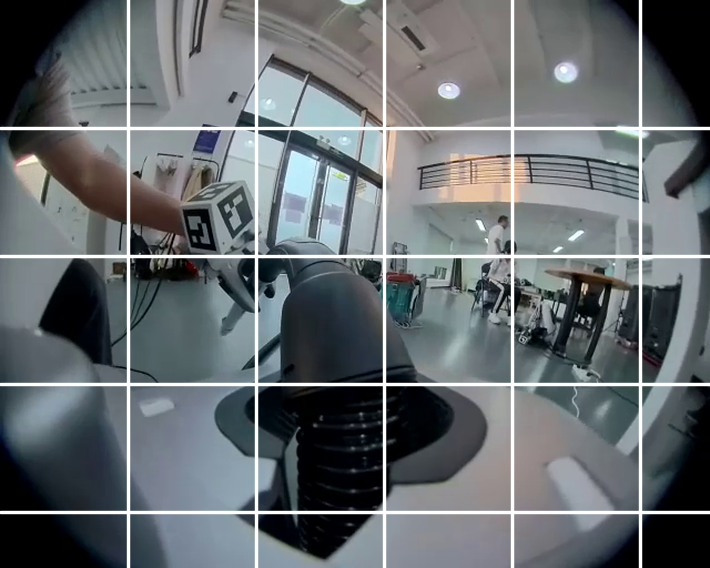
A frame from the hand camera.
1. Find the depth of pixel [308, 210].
3.15 m.
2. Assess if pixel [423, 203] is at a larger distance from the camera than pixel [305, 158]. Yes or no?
Yes.
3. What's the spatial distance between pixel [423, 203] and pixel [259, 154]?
4.31 m.
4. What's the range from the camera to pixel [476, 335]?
1.31 m.
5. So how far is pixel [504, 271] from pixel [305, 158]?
3.89 m.
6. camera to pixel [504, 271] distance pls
1.85 m.
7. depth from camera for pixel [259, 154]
2.32 m.
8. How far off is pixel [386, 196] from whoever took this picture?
4.15 m.
